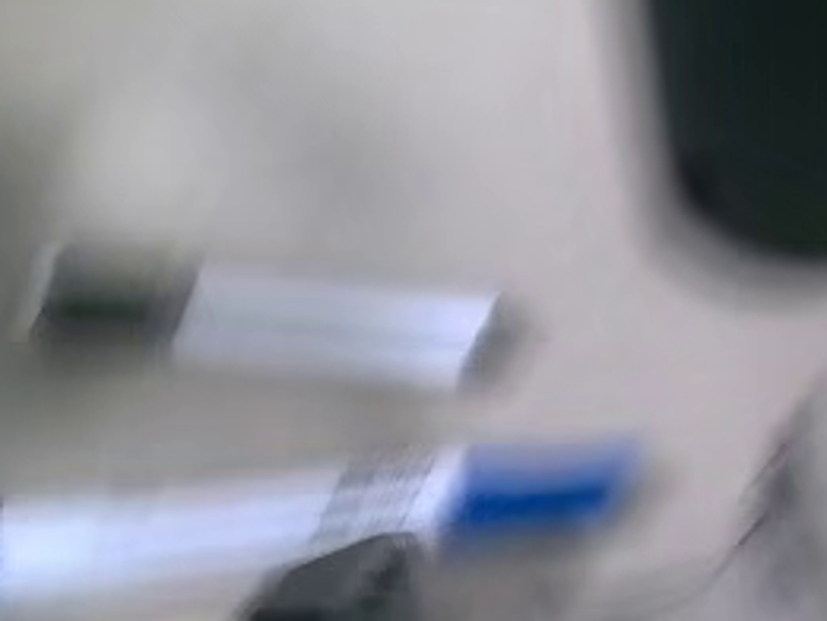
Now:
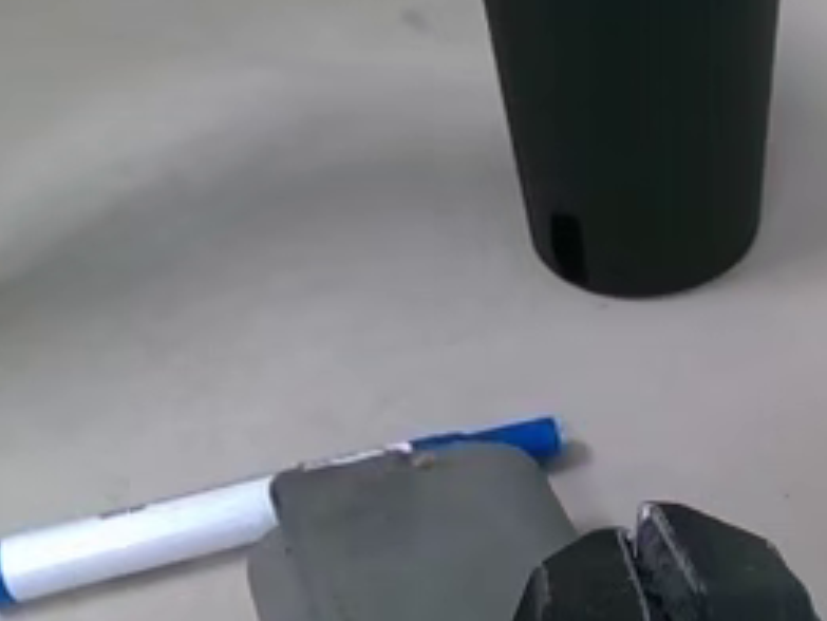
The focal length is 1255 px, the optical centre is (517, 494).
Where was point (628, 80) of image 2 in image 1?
[786, 31]
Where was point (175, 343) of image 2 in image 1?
[227, 259]
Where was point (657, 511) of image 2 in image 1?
on the gripper
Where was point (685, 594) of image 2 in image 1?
on the gripper
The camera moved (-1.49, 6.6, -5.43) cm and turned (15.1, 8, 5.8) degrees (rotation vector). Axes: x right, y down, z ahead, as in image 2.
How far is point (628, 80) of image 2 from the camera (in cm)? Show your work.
Same point in image 1: (786, 31)
Lens distortion: small
With the camera's turn undone = (786, 31) rotated by (-15.1, -8, -5.8) degrees = (568, 371)
Disparity in y = 371 - 80 = 291 px
Pixels from centre = 371 - 494 = -123 px
Depth = (focal length · move down - pixels from centre · move ahead) / disparity = (1255 · 6.6 - (-123) · (-5.43)) / 291 = (8283 - 667.89) / 291 = 7615.11 / 291 = 26.2 cm
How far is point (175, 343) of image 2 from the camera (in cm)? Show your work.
Same point in image 1: (227, 259)
Lens distortion: small
With the camera's turn undone = (227, 259) rotated by (-15.1, -8, -5.8) degrees = (32, 630)
Disparity in y = 630 - 343 = 287 px
Pixels from centre = 630 - 494 = 136 px
Depth = (focal length · move down - pixels from centre · move ahead) / disparity = (1255 · 6.6 - 136 · (-5.43)) / 287 = (8283 - (-738.48)) / 287 = 9021.48 / 287 = 31.4 cm
